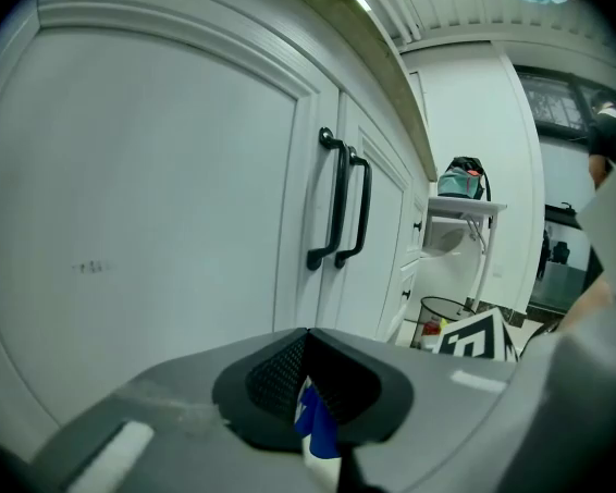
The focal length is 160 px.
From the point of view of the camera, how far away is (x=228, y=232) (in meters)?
0.09

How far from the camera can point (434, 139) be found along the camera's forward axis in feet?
3.79

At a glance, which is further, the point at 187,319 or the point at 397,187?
the point at 397,187

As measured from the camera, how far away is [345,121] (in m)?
0.14

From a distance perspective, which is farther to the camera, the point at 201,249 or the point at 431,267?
the point at 431,267

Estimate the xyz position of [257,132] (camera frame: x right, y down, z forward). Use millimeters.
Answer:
(-32, -75, 91)

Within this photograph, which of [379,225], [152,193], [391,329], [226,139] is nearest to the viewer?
[152,193]

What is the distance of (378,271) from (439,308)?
598 millimetres

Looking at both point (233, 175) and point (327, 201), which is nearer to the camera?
point (233, 175)

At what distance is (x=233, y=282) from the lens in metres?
0.10

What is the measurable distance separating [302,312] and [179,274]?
0.340ft

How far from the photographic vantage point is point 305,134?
11.3cm

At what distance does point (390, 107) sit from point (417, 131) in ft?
0.41

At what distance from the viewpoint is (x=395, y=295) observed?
1.287 feet

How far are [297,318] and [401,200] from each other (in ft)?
1.02

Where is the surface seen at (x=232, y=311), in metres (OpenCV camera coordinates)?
(-0.051, 0.044, 0.100)

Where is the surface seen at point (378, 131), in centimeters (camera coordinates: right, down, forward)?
(9.9, -16.1, 19.2)

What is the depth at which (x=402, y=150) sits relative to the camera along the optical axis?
27.3 cm

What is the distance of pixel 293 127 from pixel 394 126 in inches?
9.61

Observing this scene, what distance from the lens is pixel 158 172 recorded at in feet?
0.19

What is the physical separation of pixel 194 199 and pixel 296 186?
0.230ft

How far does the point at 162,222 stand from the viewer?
0.213ft

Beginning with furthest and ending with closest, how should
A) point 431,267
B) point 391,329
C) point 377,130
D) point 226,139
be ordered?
1. point 431,267
2. point 391,329
3. point 377,130
4. point 226,139
